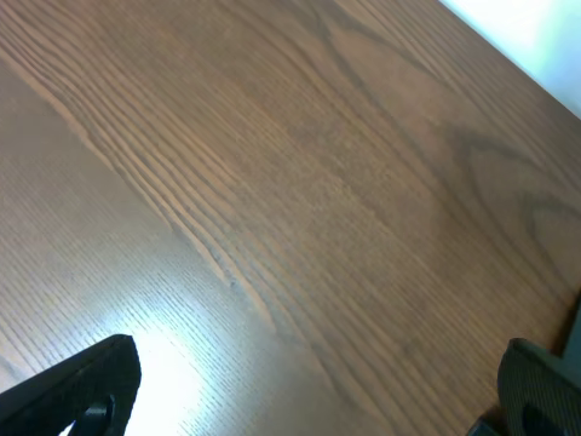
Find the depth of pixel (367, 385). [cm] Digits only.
34.7
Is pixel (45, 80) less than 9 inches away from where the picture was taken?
No
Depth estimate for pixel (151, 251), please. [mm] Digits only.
378
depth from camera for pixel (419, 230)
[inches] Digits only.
14.3
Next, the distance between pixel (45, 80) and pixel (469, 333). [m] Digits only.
0.481
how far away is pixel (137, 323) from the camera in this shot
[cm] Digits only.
36.9
